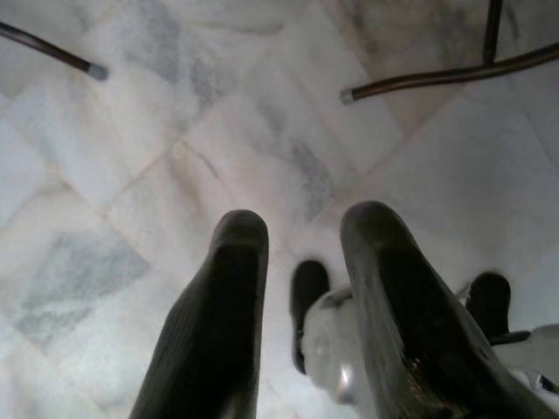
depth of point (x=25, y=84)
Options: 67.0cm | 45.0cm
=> 67.0cm
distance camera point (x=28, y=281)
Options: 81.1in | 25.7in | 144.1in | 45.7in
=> 25.7in
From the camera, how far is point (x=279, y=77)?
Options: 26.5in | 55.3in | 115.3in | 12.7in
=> 26.5in
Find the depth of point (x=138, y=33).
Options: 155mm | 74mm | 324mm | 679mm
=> 679mm
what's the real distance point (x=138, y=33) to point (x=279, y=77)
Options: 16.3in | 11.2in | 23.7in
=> 11.2in
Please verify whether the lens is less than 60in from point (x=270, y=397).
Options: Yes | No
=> Yes
